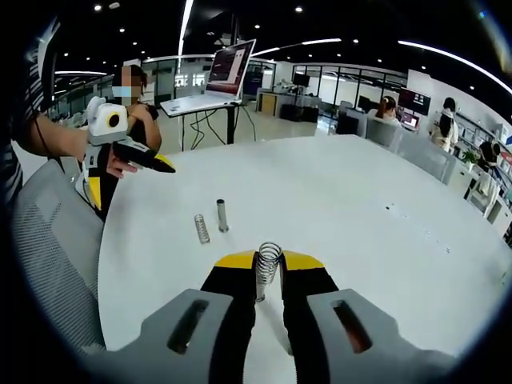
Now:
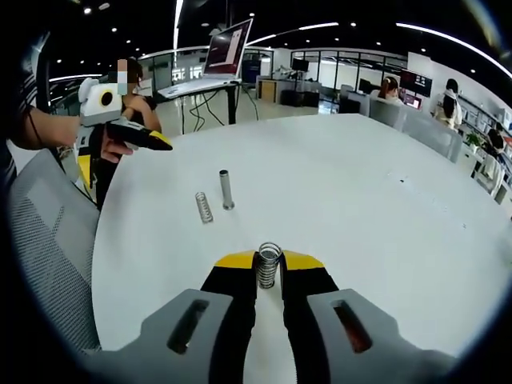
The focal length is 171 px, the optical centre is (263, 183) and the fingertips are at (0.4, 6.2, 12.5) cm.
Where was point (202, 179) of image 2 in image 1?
[200, 200]
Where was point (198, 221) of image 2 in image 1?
[197, 241]
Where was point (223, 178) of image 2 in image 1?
[220, 207]
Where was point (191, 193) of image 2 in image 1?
[190, 214]
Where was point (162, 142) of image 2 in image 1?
[166, 165]
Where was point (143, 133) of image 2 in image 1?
[148, 154]
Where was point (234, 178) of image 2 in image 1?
[230, 202]
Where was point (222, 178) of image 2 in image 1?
[218, 206]
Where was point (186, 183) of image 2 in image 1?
[186, 203]
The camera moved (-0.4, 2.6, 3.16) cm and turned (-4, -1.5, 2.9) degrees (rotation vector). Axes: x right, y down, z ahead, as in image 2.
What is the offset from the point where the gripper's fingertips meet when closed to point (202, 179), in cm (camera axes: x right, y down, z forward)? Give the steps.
In image 1: (200, 200)
Lens distortion: too large to triangulate
Depth by eye ≈ 29.4 cm
Right of the camera ≈ -11.1 cm
Down from the camera ≈ -0.8 cm
From the fingertips = (right, down, depth) − fingertips = (-11.1, -0.8, 29.4) − (0.4, 6.2, 12.5) = (-11.5, -7.0, 16.9) cm
Between the fingers? no
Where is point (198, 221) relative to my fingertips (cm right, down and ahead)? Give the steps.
In image 1: (197, 241)
Lens distortion: too large to triangulate
Depth by eye ≈ 21.0 cm
Right of the camera ≈ -8.5 cm
Down from the camera ≈ 4.9 cm
From the fingertips = (right, down, depth) − fingertips = (-8.5, 4.9, 21.0) − (0.4, 6.2, 12.5) = (-8.9, -1.3, 8.5) cm
Between the fingers? no
